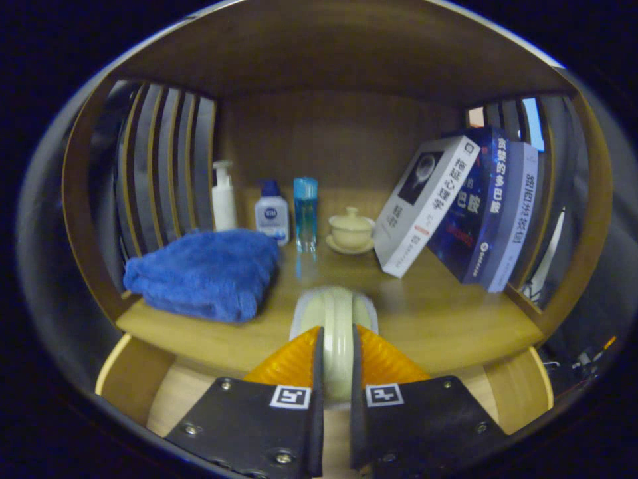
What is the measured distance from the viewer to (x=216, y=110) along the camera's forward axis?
0.339 meters

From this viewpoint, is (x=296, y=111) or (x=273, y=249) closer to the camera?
(x=273, y=249)

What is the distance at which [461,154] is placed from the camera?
0.222 m

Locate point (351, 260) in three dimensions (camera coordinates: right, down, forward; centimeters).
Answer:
(5.2, 3.8, 34.1)

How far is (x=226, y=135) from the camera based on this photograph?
383 millimetres

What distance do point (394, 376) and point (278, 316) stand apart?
0.530 feet

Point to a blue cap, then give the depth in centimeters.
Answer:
(270, 189), 36.0 centimeters

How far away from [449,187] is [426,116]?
0.785 feet

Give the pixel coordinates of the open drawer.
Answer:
[128, 379]

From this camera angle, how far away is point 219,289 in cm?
18.0

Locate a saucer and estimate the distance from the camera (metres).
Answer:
(358, 251), 0.348 metres

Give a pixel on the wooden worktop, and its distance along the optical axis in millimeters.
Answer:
[434,326], 188 millimeters

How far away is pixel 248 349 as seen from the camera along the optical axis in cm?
16.6

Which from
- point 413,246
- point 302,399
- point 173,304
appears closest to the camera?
point 302,399

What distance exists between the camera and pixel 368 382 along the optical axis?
7.1 centimetres

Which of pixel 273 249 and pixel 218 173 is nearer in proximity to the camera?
pixel 273 249

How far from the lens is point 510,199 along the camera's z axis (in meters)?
0.199

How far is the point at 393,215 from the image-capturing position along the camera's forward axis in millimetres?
351

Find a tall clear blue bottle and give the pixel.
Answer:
[305, 212]

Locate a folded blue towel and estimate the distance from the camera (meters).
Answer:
(205, 273), 0.188 meters

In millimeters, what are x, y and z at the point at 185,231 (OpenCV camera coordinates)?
(-241, -20, 341)

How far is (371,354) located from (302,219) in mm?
283

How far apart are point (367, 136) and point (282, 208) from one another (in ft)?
0.748
